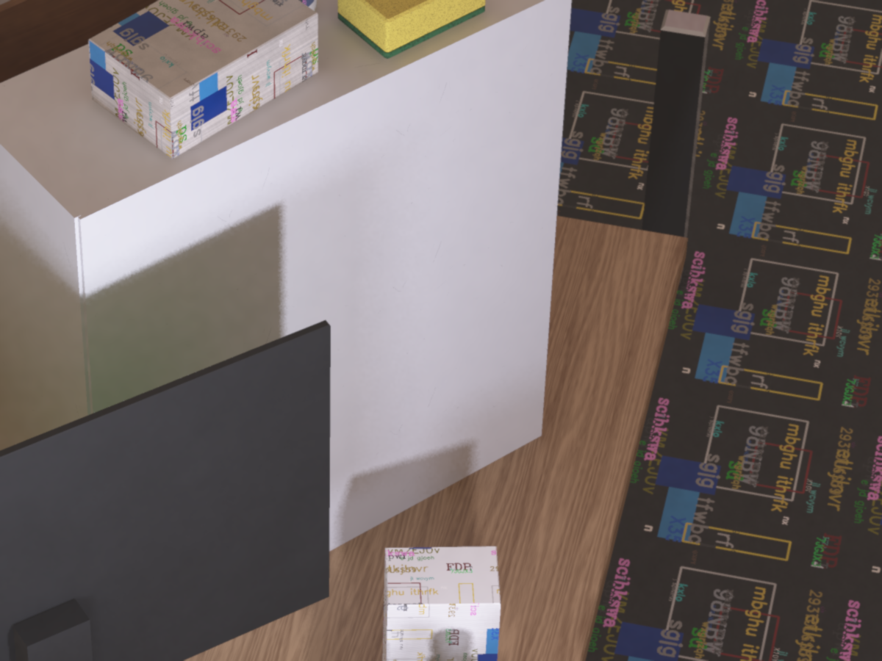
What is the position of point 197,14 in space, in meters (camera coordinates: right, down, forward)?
(-0.194, -0.252, 2.680)

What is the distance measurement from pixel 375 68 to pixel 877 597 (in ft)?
5.147

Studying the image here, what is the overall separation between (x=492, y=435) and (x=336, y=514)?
0.181 metres

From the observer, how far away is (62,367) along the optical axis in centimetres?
275.2

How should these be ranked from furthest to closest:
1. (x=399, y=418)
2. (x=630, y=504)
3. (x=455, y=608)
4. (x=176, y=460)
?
1. (x=630, y=504)
2. (x=399, y=418)
3. (x=455, y=608)
4. (x=176, y=460)

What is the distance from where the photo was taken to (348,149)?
2756mm

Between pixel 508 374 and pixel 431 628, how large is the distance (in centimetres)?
33.9

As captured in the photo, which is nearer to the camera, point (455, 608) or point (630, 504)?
point (455, 608)

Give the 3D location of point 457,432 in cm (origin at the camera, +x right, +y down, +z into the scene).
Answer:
(1.5, 9.5, 310.6)

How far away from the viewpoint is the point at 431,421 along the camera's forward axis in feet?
10.068

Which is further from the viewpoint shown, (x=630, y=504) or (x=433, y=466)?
(x=630, y=504)

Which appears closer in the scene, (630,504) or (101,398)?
(101,398)

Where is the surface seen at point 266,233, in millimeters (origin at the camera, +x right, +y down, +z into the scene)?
(-143, -80, 2753)

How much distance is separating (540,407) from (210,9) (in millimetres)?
649

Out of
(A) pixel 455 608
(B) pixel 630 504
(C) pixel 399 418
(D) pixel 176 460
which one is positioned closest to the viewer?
(D) pixel 176 460

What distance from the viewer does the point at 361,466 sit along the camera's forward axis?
119.69 inches

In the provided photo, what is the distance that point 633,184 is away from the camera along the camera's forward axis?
15.132 ft

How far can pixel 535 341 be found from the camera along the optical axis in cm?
309.9

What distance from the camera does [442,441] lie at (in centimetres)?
309.8

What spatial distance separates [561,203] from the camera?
4582 millimetres

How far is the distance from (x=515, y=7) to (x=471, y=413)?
0.461 metres

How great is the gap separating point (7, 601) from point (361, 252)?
0.447m

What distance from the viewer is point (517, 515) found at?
312.5 cm
